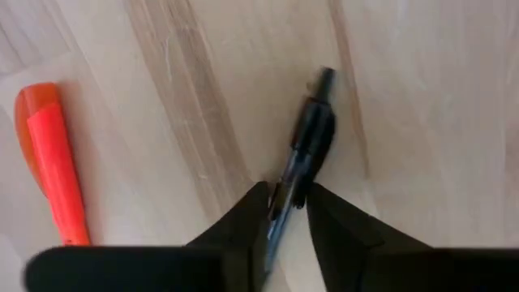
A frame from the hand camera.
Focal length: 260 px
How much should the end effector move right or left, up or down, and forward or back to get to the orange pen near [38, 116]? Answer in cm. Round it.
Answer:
left: 9, up: 3, back: 0
